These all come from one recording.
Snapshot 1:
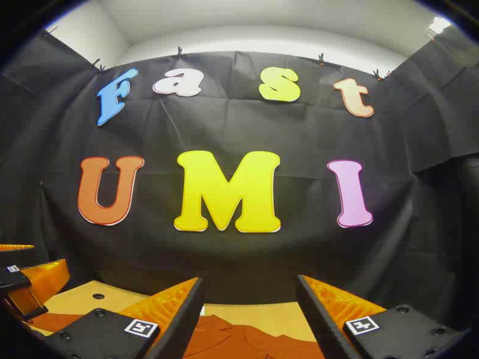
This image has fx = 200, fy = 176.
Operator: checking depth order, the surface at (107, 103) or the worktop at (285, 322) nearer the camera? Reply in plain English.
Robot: The worktop at (285, 322) is closest.
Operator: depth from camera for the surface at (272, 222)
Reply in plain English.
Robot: Its depth is about 0.616 m.
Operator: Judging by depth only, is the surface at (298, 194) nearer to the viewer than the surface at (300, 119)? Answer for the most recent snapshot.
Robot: yep
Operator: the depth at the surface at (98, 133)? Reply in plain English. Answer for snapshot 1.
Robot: Depth: 0.680 m.
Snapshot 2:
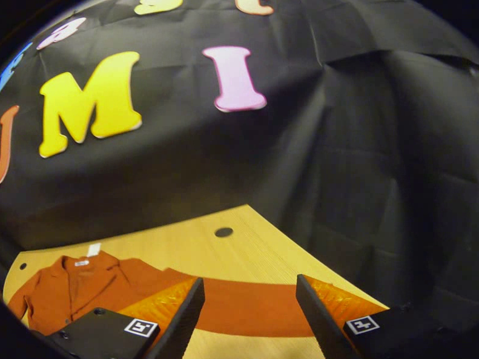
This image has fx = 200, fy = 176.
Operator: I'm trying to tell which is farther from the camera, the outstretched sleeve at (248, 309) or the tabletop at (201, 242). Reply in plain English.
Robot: That's the tabletop.
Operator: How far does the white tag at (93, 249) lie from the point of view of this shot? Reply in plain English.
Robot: It's 0.457 m away.
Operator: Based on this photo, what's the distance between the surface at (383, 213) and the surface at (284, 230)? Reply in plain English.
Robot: Best guess: 0.424 m.
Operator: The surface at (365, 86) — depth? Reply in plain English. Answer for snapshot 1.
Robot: Somewhere near 0.828 m.
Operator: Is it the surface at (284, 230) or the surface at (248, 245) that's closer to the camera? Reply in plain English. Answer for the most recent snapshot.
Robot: Going with the surface at (248, 245).
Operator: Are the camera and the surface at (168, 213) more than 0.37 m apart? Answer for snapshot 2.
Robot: yep
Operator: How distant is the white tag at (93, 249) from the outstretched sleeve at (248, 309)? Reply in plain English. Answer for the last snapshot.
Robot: I'd say 0.536 m.
